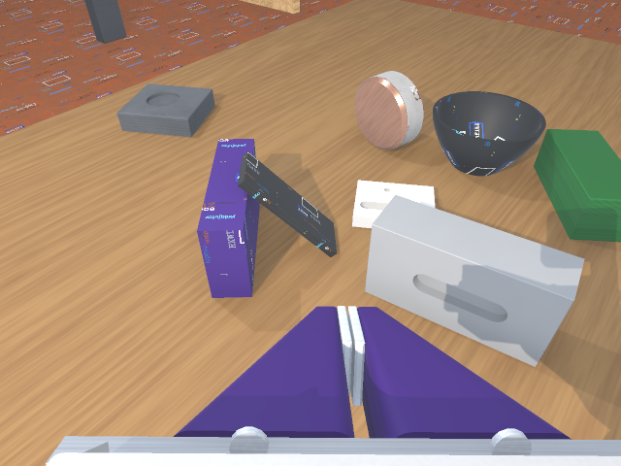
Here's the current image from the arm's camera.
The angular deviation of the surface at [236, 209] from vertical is 90 degrees.
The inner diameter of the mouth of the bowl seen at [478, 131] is 4 in.
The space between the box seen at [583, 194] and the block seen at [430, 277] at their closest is 5 in.
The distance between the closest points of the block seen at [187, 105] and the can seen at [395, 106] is 8 in.
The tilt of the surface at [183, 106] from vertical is 89 degrees.
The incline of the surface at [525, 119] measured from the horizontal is 72 degrees.
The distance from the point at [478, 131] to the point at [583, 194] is 7 in.
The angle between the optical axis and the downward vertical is 48 degrees.
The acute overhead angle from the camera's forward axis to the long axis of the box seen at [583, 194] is 5 degrees.
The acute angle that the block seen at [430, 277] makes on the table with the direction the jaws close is 32 degrees.
